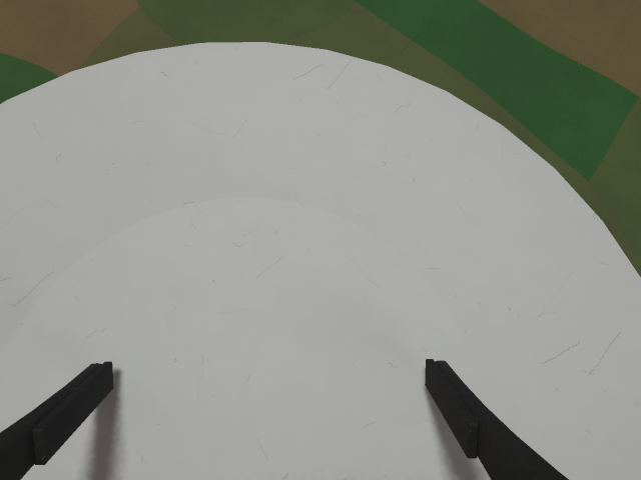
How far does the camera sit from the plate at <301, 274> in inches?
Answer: 6.6 inches.
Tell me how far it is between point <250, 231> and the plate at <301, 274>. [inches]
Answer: 0.9 inches.
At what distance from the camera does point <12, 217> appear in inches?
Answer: 6.4 inches.
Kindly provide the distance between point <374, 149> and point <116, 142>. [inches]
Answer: 3.6 inches.
